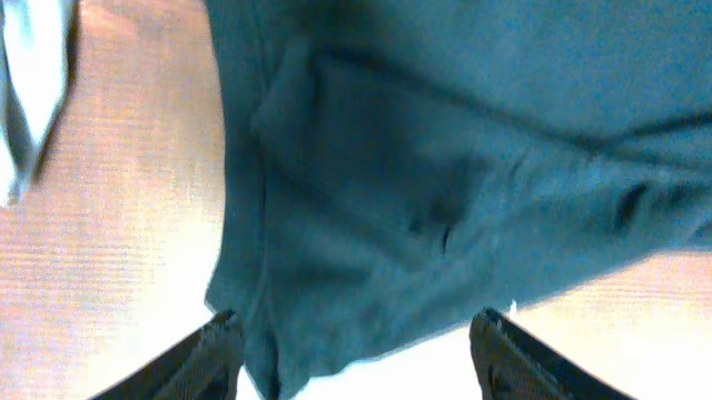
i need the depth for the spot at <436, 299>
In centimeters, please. ~18.2 centimeters.
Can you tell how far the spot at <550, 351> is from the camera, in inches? ~2.7 inches.
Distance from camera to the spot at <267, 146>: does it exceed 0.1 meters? Yes.
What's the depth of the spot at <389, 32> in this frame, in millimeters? ~176 millimeters.
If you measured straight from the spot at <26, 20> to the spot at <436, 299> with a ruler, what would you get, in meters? ~0.211 meters.
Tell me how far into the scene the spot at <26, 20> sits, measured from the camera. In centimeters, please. ~13.9 centimeters.
